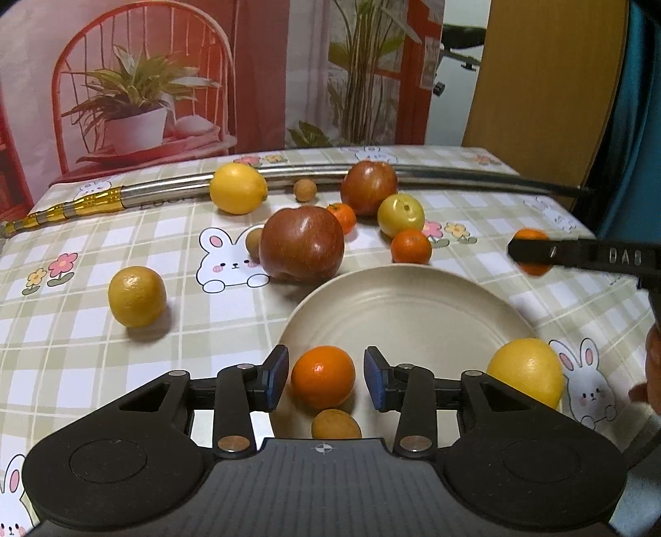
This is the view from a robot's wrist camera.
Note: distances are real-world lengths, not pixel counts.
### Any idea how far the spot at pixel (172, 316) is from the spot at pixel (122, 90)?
Around 53.8 centimetres

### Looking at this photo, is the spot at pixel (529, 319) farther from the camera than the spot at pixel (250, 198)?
No

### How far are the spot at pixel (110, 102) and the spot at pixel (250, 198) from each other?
Around 47.1 centimetres

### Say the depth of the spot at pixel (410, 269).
Around 23.1 centimetres

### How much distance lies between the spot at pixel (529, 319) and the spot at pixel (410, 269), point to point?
Around 13.0 centimetres

